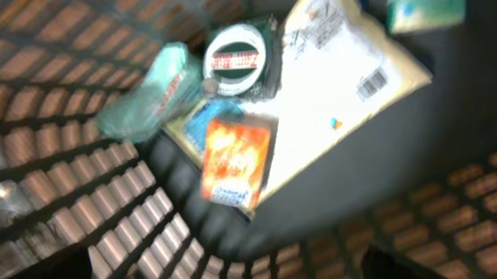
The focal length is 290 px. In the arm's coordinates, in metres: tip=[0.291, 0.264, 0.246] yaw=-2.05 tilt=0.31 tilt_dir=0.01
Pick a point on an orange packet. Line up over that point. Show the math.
Orange packet: pixel (235, 162)
Spot straight below the gripper: (249, 164)
Offset right in the picture ≈ -0.012 m
Offset up in the picture ≈ 0.002 m
Picture right, in the arm's axes = (cos(yaw), sin(yaw)) = (cos(-2.05), sin(-2.05)) = (-0.461, -0.887)
Picture up, in the arm's axes = (-sin(yaw), cos(yaw)) = (0.887, -0.461)
Move = offset right * picture right + offset up * picture up = -0.012 * (-0.461, -0.887) + 0.002 * (0.887, -0.461) = (0.007, 0.010) m
Goal = tip + move = (0.291, 0.264) + (0.007, 0.010) = (0.298, 0.274) m
Length of the move = sqrt(0.007^2 + 0.010^2) = 0.012 m
Already lined up (within 0.02 m)? 0.012 < 0.02, so yes
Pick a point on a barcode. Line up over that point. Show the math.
Barcode: pixel (372, 83)
Spot straight below the gripper: (249, 164)
Offset right in the picture ≈ 0.100 m
Offset up in the picture ≈ 0.070 m
Picture right, in the arm's axes = (cos(yaw), sin(yaw)) = (cos(-2.05), sin(-2.05)) = (-0.461, -0.887)
Picture up, in the arm's axes = (-sin(yaw), cos(yaw)) = (0.887, -0.461)
Move = offset right * picture right + offset up * picture up = 0.100 * (-0.461, -0.887) + 0.070 * (0.887, -0.461) = (0.016, -0.121) m
Goal = tip + move = (0.291, 0.264) + (0.016, -0.121) = (0.307, 0.143) m
Length of the move = sqrt(0.016^2 + (-0.121)^2) = 0.122 m
Already lined up (within 0.02 m)? 0.122 >= 0.02, so no
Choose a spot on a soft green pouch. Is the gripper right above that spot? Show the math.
Soft green pouch: pixel (147, 92)
Spot straight below the gripper: (249, 164)
Offset right in the picture ≈ -0.094 m
Offset up in the picture ≈ 0.061 m
Picture right, in the arm's axes = (cos(yaw), sin(yaw)) = (cos(-2.05), sin(-2.05)) = (-0.461, -0.887)
Picture up, in the arm's axes = (-sin(yaw), cos(yaw)) = (0.887, -0.461)
Move = offset right * picture right + offset up * picture up = -0.094 * (-0.461, -0.887) + 0.061 * (0.887, -0.461) = (0.097, 0.055) m
Goal = tip + move = (0.291, 0.264) + (0.097, 0.055) = (0.388, 0.319) m
Length of the move = sqrt(0.097^2 + 0.055^2) = 0.112 m
Lined up (within 0.02 m)? 0.112 >= 0.02, so no
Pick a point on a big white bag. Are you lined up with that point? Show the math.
Big white bag: pixel (337, 96)
Spot straight below the gripper: (249, 164)
Offset right in the picture ≈ 0.072 m
Offset up in the picture ≈ 0.059 m
Picture right, in the arm's axes = (cos(yaw), sin(yaw)) = (cos(-2.05), sin(-2.05)) = (-0.461, -0.887)
Picture up, in the arm's axes = (-sin(yaw), cos(yaw)) = (0.887, -0.461)
Move = offset right * picture right + offset up * picture up = 0.072 * (-0.461, -0.887) + 0.059 * (0.887, -0.461) = (0.019, -0.091) m
Goal = tip + move = (0.291, 0.264) + (0.019, -0.091) = (0.310, 0.173) m
Length of the move = sqrt(0.019^2 + (-0.091)^2) = 0.093 m
Lined up (within 0.02 m)? 0.093 >= 0.02, so no
